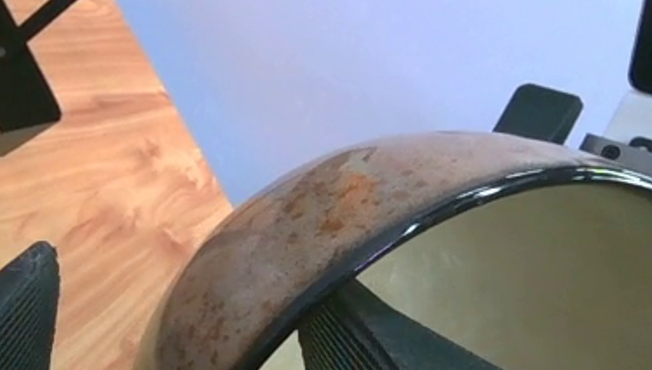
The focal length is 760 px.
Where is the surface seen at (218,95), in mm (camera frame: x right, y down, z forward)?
(-120, -100, 829)

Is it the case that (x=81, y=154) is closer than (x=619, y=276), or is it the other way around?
(x=619, y=276)

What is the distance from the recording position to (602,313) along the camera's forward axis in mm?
184

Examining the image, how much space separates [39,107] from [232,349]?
1.322ft

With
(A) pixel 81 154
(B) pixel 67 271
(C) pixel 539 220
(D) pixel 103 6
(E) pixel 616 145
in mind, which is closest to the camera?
(C) pixel 539 220

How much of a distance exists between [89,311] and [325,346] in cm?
41.9

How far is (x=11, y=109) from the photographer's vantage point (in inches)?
18.79

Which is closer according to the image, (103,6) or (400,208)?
(400,208)

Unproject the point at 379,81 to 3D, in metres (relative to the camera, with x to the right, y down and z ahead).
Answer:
(0.051, -0.107, 0.797)

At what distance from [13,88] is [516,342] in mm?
391

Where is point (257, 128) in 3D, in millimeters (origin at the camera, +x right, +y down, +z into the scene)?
(-78, -62, 827)

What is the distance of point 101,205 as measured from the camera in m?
0.576

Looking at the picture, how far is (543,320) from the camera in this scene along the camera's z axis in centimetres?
18.6

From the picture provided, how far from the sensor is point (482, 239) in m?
0.170

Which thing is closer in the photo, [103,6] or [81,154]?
[81,154]

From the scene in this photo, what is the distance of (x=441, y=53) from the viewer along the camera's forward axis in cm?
78.3

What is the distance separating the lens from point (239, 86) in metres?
0.823

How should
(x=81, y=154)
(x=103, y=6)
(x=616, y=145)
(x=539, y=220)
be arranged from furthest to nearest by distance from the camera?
1. (x=103, y=6)
2. (x=81, y=154)
3. (x=616, y=145)
4. (x=539, y=220)

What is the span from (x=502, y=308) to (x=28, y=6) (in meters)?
0.557

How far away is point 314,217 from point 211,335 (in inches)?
1.01

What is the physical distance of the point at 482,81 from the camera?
0.779 metres

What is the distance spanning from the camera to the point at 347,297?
117 mm

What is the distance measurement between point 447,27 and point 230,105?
23.8 centimetres
